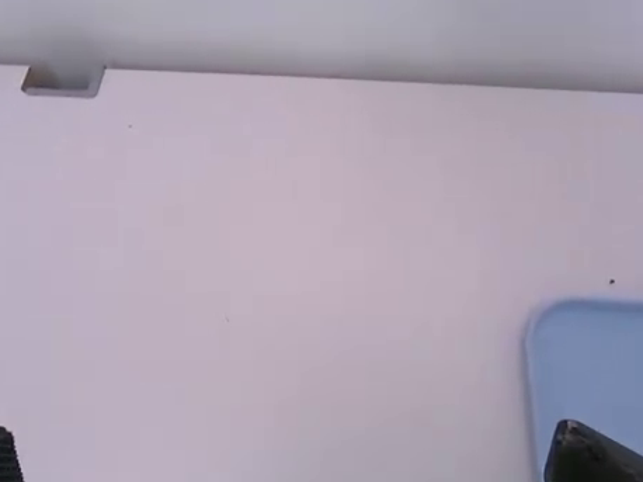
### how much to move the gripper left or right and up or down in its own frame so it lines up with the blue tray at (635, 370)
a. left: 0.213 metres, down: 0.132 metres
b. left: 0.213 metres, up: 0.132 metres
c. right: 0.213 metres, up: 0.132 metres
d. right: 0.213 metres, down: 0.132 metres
d.

